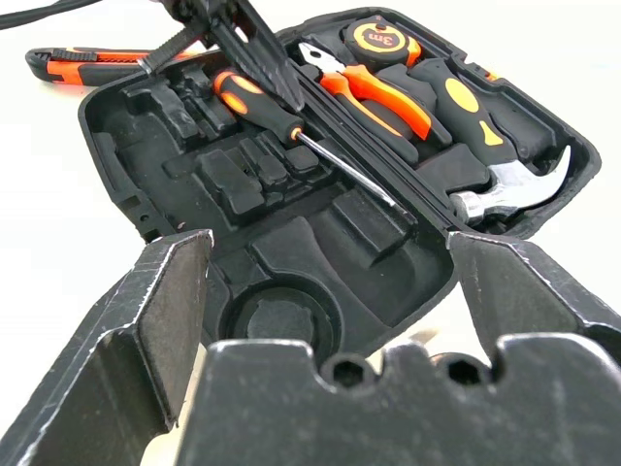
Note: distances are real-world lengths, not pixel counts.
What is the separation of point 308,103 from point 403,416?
0.816 feet

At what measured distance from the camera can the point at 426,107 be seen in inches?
10.97

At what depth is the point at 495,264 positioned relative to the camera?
8.0 cm

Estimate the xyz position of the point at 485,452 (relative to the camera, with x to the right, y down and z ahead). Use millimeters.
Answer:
(18, 23, 39)

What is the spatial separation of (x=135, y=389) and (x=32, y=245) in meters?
0.208

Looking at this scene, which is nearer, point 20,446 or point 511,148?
point 20,446

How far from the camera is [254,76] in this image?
265 millimetres

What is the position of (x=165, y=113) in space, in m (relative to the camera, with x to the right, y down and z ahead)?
(-0.097, -0.081, 0.262)

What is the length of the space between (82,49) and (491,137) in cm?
31.8

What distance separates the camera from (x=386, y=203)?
0.232 meters

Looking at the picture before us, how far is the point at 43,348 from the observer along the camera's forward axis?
0.622 feet

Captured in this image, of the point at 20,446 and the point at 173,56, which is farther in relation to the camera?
the point at 173,56

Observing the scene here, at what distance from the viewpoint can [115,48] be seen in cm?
33.3

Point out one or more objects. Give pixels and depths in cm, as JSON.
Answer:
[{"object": "black-and-orange screwdriver", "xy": [257, 102], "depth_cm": 26.8}, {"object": "utility knife", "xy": [88, 63], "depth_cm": 29.4}]

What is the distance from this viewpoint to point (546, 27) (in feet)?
1.200

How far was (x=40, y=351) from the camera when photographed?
0.188 meters

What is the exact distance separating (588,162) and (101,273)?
307 millimetres

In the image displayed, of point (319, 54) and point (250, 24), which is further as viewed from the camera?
point (319, 54)
